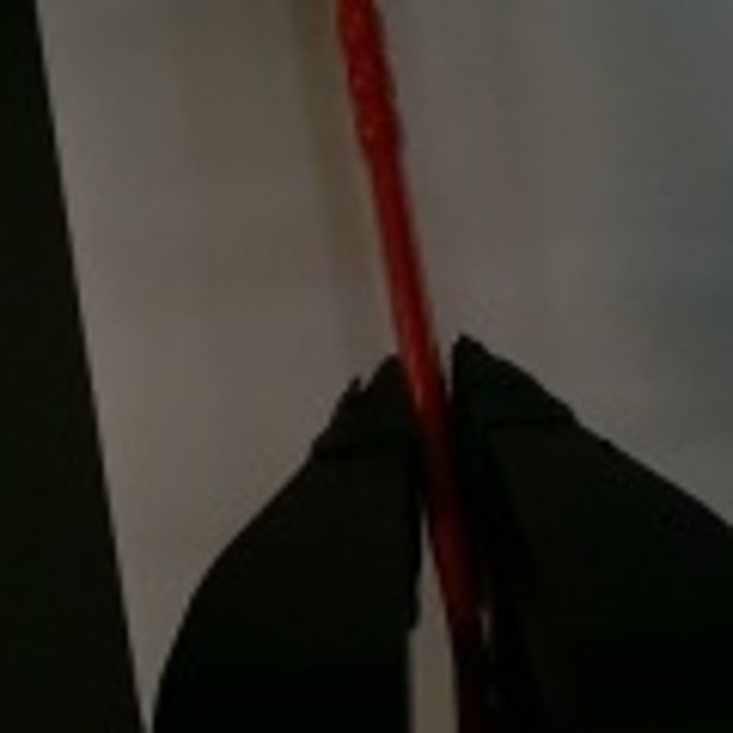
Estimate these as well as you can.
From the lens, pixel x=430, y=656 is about 8 inches away.
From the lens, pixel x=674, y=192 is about 7 inches away.
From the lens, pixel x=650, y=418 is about 7 inches away.
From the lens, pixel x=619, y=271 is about 7 inches away.
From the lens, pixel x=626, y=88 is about 7 inches away.
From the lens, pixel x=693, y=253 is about 7 inches away.
